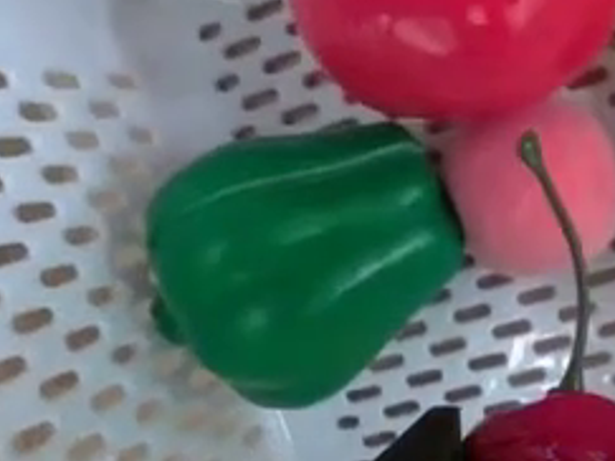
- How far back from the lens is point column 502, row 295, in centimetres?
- 16.8 centimeters
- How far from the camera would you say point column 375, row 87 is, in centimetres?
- 13.0 centimeters
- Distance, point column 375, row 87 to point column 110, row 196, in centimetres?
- 6.0 centimeters
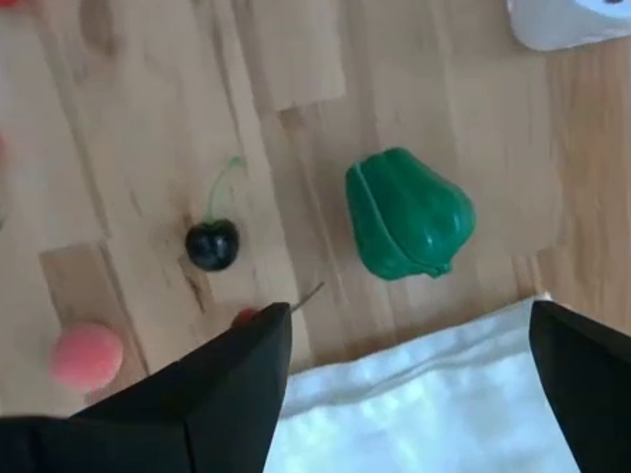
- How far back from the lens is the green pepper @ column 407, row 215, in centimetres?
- 17.9 centimeters
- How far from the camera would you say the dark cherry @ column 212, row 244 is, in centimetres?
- 21.5 centimeters
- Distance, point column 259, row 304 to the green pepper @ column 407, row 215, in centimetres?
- 9.6 centimeters
